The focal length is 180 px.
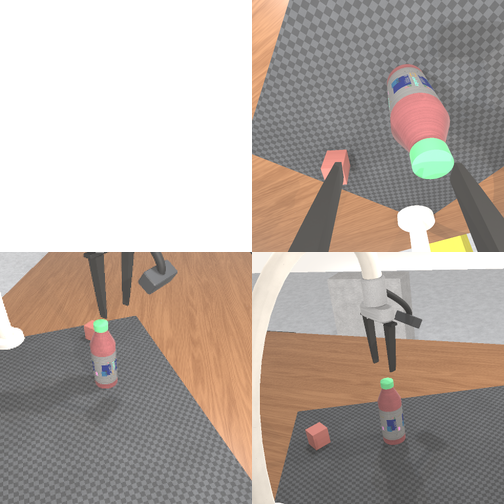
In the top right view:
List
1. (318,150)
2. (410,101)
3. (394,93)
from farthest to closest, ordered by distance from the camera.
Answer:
(318,150)
(394,93)
(410,101)

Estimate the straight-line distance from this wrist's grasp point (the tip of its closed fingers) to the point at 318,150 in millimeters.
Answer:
267

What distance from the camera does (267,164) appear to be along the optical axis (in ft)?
1.199

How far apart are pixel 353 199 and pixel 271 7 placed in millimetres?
383

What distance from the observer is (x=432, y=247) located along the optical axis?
4.229ft

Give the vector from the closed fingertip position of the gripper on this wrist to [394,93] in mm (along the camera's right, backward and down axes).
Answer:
(6, -92, -61)

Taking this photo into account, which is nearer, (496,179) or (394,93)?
(394,93)

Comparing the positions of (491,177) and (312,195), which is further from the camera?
(312,195)

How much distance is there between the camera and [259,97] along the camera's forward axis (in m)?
0.284

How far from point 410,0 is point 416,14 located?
17 mm

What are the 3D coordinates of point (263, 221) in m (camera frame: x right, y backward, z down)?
(-0.303, -0.483, 0.252)

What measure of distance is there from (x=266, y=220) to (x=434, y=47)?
22.20 inches

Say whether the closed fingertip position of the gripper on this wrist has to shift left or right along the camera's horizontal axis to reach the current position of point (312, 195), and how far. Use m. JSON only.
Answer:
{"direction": "left", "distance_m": 0.161}

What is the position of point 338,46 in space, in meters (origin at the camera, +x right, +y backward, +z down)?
(-0.052, -0.241, -0.105)

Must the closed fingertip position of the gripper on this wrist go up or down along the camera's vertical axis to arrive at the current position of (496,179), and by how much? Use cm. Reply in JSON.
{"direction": "down", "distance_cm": 8.6}

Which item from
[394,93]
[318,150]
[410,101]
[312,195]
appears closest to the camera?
[410,101]

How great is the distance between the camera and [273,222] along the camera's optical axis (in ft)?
1.593

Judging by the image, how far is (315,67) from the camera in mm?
257

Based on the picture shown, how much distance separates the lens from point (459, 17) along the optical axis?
222 millimetres

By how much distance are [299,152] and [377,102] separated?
18.1cm

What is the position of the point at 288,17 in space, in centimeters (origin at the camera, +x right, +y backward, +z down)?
(-10.9, -22.3, -13.2)

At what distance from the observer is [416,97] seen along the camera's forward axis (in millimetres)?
164

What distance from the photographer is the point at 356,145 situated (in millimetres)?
336

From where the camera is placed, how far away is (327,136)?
325mm

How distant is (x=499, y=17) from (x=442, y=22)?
69mm

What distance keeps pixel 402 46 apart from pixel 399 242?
1.764 ft
